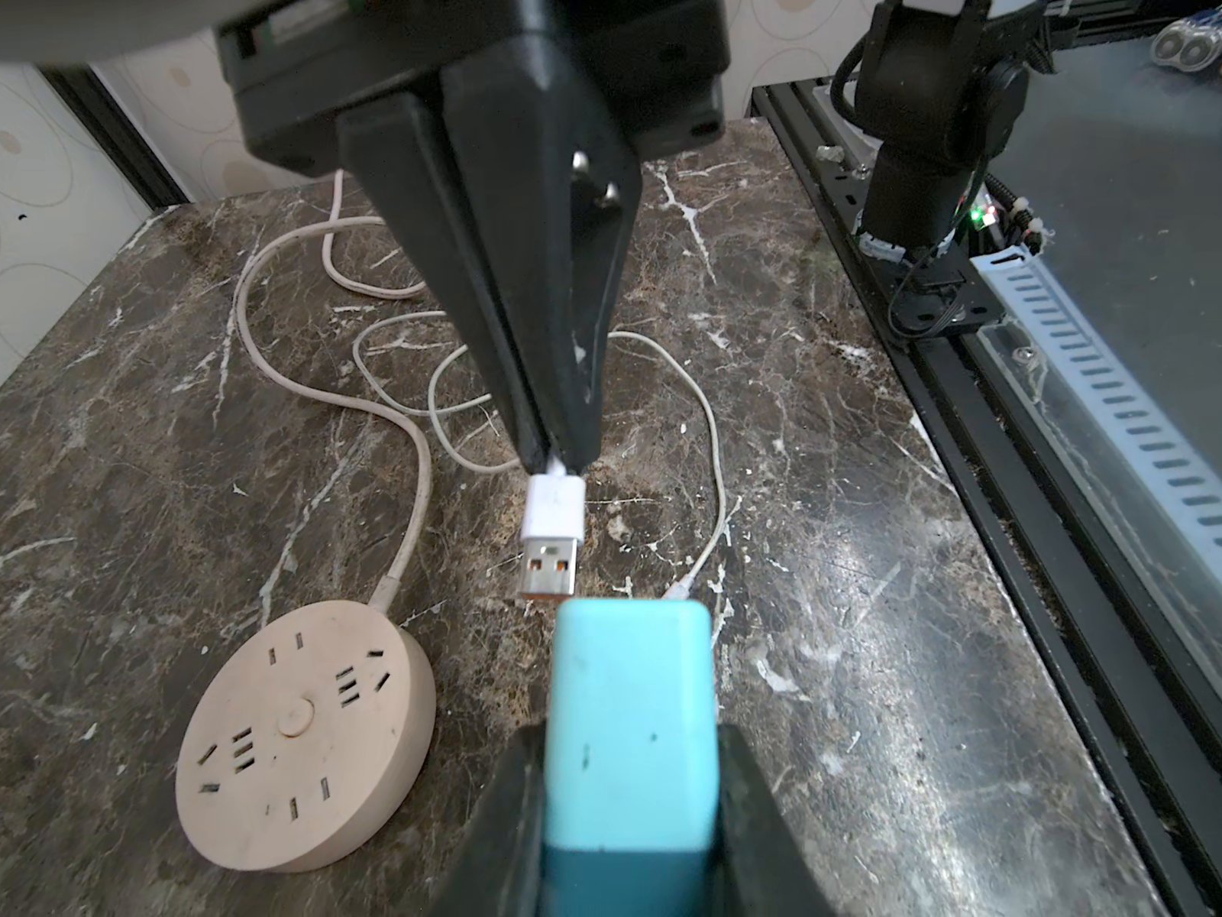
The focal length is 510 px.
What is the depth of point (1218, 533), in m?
0.255
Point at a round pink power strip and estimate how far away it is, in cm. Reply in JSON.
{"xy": [303, 734], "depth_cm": 22.0}
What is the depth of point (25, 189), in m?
0.504
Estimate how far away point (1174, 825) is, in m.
0.200
